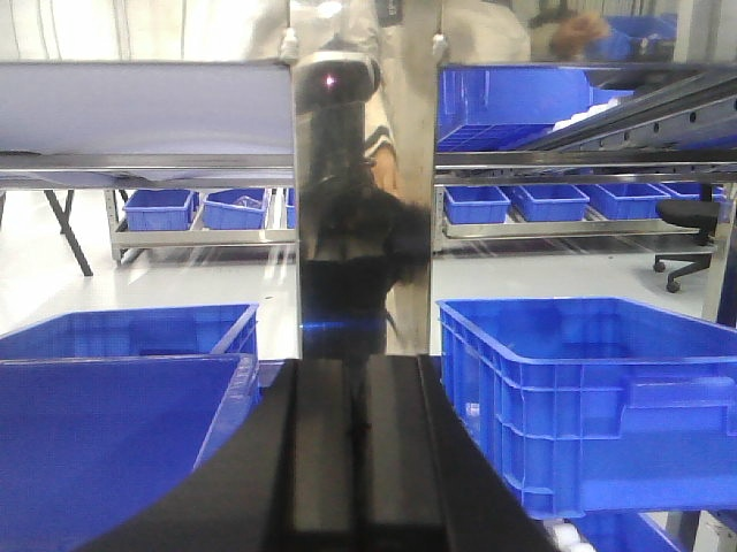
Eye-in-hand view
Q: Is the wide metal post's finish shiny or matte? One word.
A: Shiny
Q: When you look at this photo, can you tell me which of the two, the spot at pixel [654, 439] or the spot at pixel [400, 470], is positioned farther away from the camera that took it?
A: The spot at pixel [654, 439].
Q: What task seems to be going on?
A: Handling bins on shelves
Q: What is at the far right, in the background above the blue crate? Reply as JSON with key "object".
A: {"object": "office chair"}
Q: Which is nearer in depth, the spot at pixel [174, 527] or the shiny steel post at pixel [363, 207]?
A: The spot at pixel [174, 527].
Q: Could you estimate how far the spot at pixel [358, 399] is from the camera?
A: 0.102 m.
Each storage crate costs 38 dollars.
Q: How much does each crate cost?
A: 38 dollars
Q: What depth would a depth sensor at the camera report for the spot at pixel [47, 52]?
A: 0.241 m.
